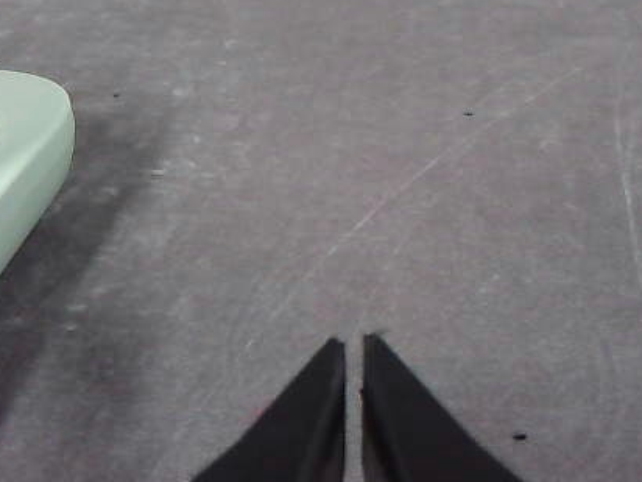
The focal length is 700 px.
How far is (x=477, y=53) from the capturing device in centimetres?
51.7

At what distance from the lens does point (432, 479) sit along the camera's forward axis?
79 mm

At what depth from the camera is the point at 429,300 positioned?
0.999 feet

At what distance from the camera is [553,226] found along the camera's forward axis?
0.35 metres

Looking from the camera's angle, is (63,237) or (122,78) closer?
(63,237)

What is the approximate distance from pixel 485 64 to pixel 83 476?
0.39 meters

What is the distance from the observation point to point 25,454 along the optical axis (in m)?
0.24

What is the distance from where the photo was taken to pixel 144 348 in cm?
28.0

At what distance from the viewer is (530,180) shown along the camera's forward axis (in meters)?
0.38

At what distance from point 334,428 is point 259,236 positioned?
0.24 meters

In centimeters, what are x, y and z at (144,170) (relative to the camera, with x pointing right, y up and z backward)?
(-9.5, 3.8, -38.0)

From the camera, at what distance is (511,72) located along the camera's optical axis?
1.617ft

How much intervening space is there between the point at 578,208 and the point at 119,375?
238 millimetres

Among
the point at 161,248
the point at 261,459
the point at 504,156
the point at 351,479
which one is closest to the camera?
the point at 261,459

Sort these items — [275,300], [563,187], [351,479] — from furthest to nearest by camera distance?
[563,187] → [275,300] → [351,479]

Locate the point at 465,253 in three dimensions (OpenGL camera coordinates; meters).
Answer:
(0.068, -0.006, -0.330)

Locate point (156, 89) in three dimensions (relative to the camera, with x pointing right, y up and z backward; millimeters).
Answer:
(-107, 98, -456)

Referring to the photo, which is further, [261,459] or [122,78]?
[122,78]

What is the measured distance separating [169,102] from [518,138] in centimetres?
21.8

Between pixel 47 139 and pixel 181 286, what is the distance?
0.08 meters

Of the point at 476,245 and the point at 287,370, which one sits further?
the point at 476,245

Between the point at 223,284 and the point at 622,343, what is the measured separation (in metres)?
0.17

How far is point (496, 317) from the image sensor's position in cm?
29.7
